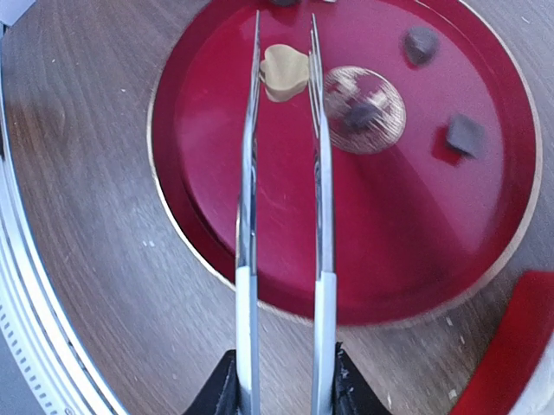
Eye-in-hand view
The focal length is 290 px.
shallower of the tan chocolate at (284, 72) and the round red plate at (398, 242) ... The tan chocolate
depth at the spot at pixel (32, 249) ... 22 cm
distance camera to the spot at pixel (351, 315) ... 18 cm
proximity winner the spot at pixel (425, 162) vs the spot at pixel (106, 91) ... The spot at pixel (425, 162)
